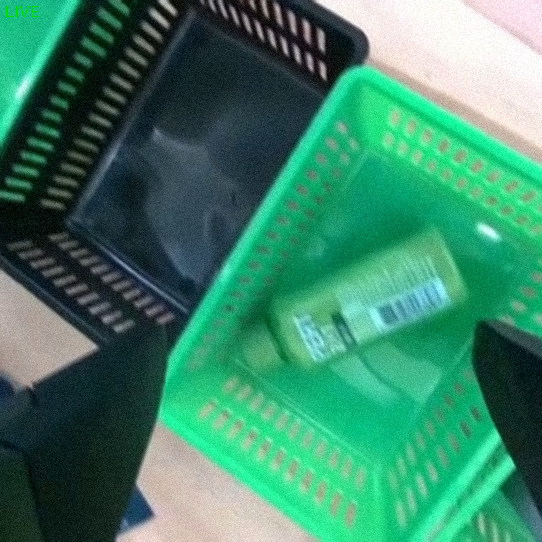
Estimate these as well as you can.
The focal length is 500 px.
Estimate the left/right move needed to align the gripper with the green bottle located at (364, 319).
Right: 2.2 centimeters
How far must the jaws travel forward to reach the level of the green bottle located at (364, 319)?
8.7 centimeters
